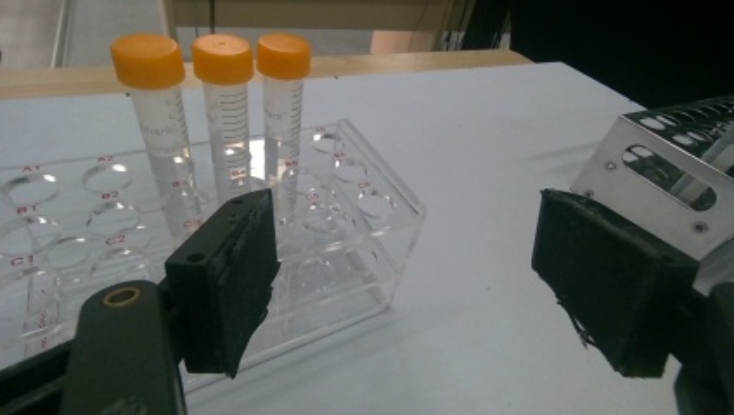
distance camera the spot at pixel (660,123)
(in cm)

About 28.1 centimetres.

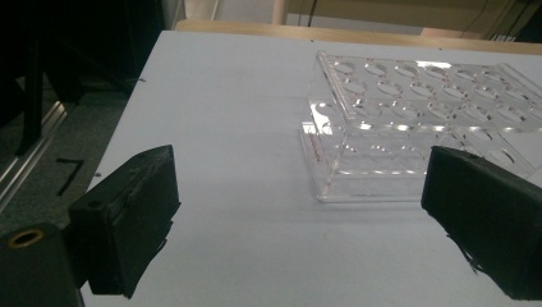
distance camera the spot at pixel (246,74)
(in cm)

About 30.6 centimetres.

